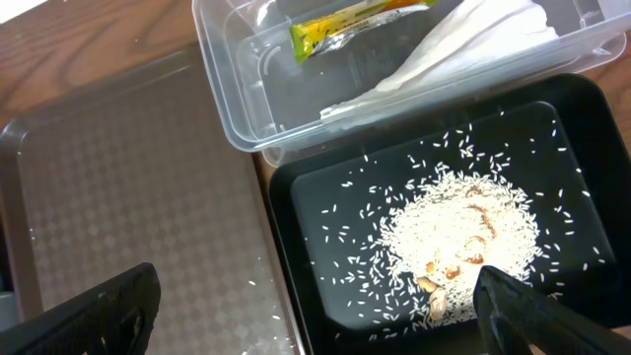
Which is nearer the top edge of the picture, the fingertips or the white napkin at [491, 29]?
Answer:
The white napkin at [491, 29]
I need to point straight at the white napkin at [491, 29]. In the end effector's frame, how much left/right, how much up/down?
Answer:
Right: 15.3 centimetres / up: 7.3 centimetres
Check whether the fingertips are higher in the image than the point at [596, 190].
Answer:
No
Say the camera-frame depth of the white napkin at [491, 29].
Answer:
27.4 centimetres
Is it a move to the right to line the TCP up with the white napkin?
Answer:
Yes
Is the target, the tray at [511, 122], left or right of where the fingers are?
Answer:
Right
